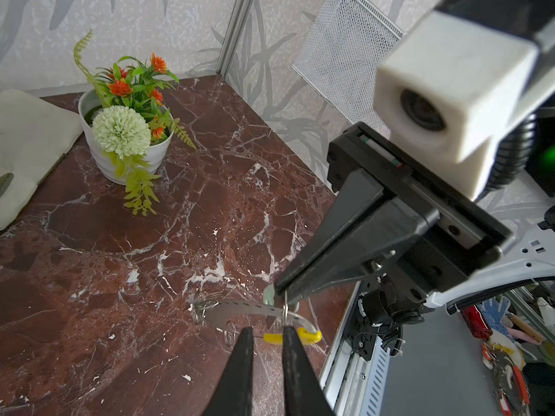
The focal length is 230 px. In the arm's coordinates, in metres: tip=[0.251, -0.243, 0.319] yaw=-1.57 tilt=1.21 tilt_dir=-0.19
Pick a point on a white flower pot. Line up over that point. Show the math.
White flower pot: at (128, 144)
Going straight down, the gripper lands at: (160, 395)
Offset right in the picture ≈ -0.124 m
Offset up in the picture ≈ 0.230 m
Picture right, in the arm's axes = (cos(yaw), sin(yaw)) = (cos(-1.57), sin(-1.57)) = (0.001, -1.000)
Picture up, in the arm's axes = (-sin(yaw), cos(yaw)) = (1.000, 0.001)
Move = offset right · picture right + offset up · picture up = -0.124 · (0.001, -1.000) + 0.230 · (1.000, 0.001) = (0.230, 0.124) m
Goal = tip + move = (0.251, -0.243) + (0.230, 0.124) = (0.481, -0.119) m
Distance to move = √(0.230² + 0.124²) = 0.261 m
Lined up to begin with (within 0.02 m)? 0.261 ≥ 0.02, so no
